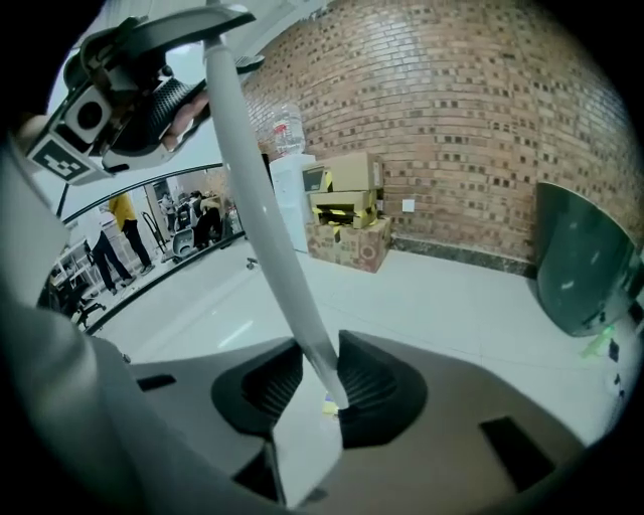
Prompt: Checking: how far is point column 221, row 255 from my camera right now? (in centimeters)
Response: The depth is 159.7 cm.

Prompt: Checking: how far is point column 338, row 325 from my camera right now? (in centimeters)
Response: The depth is 71.8 cm.

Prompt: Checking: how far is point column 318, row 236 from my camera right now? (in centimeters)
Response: The depth is 117.6 cm.

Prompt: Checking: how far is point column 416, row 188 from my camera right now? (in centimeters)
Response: The depth is 96.3 cm.

